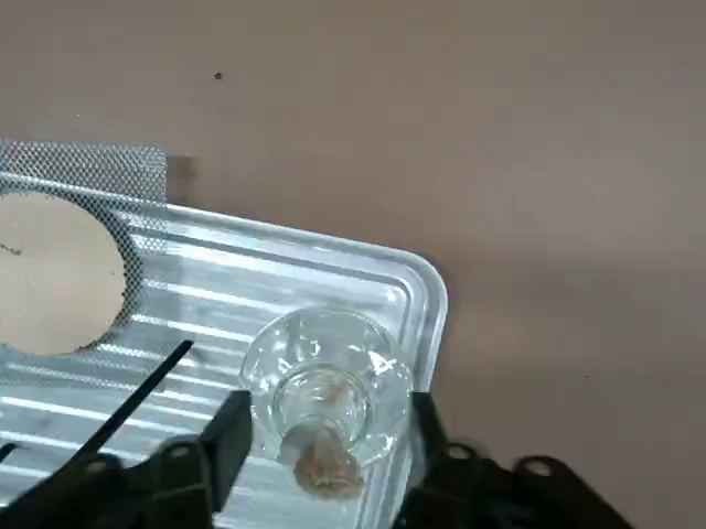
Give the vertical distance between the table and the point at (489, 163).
around 0.000 m

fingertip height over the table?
around 0.081 m

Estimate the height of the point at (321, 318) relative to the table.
around 0.046 m

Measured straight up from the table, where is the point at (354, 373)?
around 0.071 m

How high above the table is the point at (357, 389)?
around 0.075 m

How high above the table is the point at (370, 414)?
around 0.075 m

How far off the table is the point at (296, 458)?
around 0.106 m

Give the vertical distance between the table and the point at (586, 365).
around 0.000 m

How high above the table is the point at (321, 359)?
around 0.069 m

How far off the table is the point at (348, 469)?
around 0.109 m

